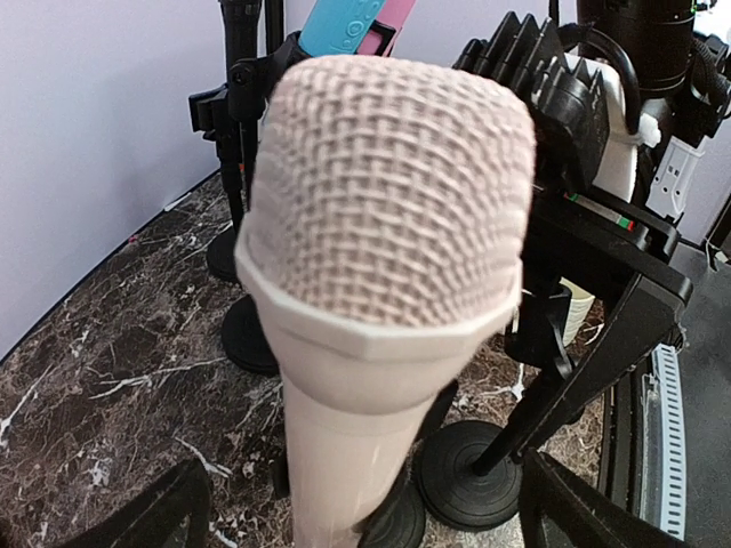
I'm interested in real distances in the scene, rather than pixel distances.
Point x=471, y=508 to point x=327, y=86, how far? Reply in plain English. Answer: Just about 13.7 inches.
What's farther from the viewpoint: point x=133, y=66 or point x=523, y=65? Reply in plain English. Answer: Point x=133, y=66 is further.
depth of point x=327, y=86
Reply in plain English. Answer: Estimated at 1.7 inches.
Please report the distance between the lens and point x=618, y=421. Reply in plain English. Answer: Maybe 14.0 inches.
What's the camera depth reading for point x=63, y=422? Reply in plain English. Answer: Around 13.0 inches.
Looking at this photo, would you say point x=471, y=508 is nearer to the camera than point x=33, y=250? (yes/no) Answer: yes
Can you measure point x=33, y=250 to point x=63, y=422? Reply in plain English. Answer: Around 9.7 inches, point to point.
